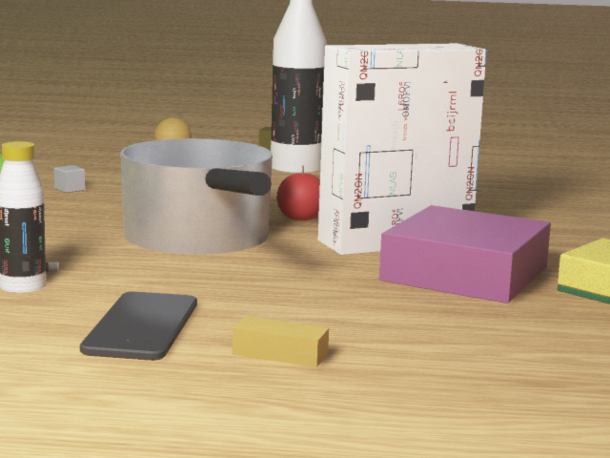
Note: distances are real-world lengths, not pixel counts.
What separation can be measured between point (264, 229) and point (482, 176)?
49.5 centimetres

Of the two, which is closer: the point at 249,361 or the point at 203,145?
the point at 249,361

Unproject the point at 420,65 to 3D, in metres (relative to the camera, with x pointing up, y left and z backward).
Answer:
(0.174, -0.123, -1.203)

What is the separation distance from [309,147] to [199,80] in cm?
97.5

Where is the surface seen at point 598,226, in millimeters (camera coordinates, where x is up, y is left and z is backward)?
(3, -357, -1380)

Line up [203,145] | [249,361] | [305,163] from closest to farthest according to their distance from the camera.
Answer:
[249,361] < [203,145] < [305,163]

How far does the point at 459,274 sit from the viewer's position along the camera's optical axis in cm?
109.8

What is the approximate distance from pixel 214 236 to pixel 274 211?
20.6 centimetres

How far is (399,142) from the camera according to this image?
121.6 centimetres

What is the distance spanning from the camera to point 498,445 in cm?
78.4

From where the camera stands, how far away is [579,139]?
77.05 inches

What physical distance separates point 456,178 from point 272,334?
418 mm

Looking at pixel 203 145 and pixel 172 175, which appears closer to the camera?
pixel 172 175

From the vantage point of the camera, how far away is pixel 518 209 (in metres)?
1.452

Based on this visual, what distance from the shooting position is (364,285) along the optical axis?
112.2 centimetres

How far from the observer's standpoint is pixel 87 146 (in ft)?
5.787

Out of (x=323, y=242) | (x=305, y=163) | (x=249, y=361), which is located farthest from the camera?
(x=305, y=163)

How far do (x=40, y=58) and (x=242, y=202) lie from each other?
179.0 cm

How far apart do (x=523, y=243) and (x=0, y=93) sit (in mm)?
1451

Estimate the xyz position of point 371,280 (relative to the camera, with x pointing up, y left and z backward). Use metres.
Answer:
(-0.052, -0.067, -1.141)

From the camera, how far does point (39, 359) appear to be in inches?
35.68

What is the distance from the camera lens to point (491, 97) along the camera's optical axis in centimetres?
241.7

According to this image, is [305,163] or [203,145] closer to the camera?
[203,145]
